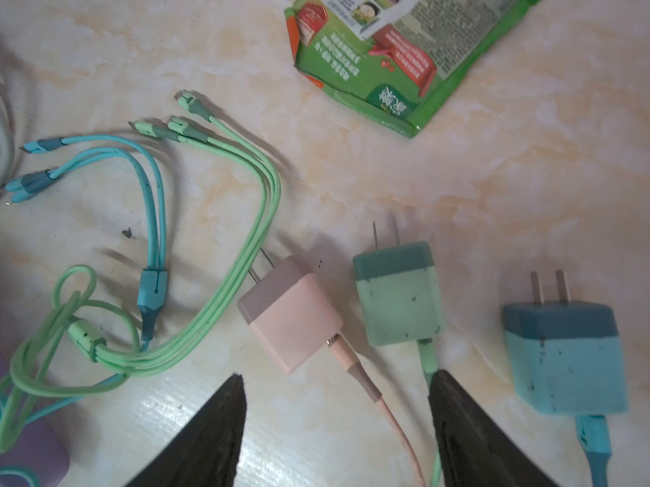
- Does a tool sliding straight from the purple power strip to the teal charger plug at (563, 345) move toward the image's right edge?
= yes
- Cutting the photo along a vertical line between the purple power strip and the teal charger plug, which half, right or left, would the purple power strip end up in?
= left
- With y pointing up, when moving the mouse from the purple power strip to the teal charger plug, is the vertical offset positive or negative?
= positive
